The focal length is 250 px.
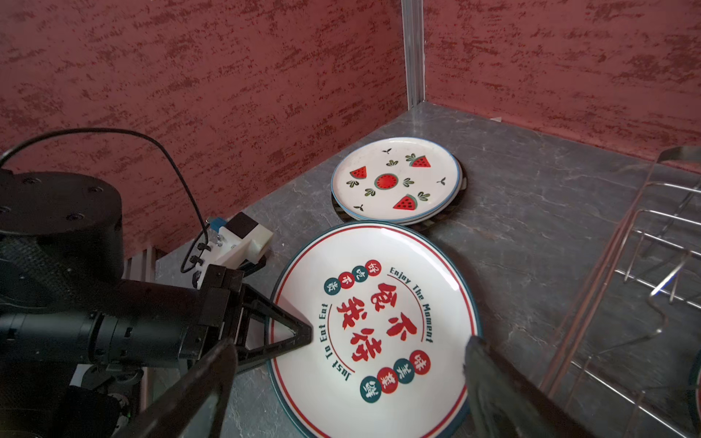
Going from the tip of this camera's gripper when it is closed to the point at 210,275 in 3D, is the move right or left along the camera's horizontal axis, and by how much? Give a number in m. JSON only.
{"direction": "left", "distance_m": 0.107}

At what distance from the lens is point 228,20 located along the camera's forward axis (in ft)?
1.358

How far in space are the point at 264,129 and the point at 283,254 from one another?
27.1 cm

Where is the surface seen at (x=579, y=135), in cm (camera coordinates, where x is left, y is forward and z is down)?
(-41.4, 43.5, -12.8)

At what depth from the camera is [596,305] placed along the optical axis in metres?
0.252

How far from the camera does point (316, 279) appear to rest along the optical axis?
0.909ft

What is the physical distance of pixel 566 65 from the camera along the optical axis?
1.311 ft

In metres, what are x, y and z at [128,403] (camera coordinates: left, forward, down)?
(0.257, 0.290, 0.211)

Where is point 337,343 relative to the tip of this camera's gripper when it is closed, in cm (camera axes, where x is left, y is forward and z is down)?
(0.8, 15.3, 7.2)

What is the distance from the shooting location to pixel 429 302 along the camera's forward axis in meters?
0.253

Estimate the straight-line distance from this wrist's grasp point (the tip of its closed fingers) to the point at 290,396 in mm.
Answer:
158

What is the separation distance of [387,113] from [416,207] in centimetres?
40.8

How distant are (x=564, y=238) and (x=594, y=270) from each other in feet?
0.147

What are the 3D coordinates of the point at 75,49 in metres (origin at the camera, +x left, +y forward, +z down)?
(0.375, 0.340, -0.212)

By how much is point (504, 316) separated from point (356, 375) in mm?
169

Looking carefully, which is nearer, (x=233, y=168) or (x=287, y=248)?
(x=287, y=248)

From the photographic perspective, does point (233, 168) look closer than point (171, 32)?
No

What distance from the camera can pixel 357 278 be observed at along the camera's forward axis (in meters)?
0.282

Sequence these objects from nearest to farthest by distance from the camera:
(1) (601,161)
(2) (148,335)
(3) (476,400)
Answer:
(3) (476,400)
(2) (148,335)
(1) (601,161)

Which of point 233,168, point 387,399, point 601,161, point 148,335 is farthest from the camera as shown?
point 233,168

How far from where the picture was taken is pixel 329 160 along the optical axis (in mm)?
567

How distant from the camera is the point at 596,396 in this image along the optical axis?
20.7cm

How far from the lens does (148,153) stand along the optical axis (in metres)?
0.437

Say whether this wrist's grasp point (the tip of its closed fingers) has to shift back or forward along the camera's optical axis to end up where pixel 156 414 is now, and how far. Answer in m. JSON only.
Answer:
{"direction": "back", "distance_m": 0.031}

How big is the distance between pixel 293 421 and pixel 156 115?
18.66 inches

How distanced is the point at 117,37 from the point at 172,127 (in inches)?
5.03

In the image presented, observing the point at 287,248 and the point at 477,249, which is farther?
the point at 287,248
